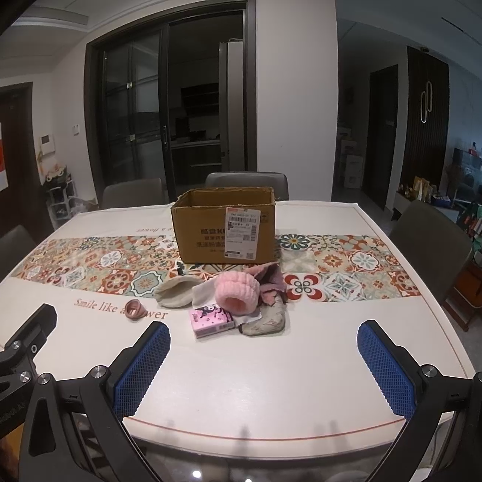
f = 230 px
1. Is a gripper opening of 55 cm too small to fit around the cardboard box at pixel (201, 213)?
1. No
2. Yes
1.
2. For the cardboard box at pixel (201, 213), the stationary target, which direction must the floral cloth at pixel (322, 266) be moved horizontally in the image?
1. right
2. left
2.
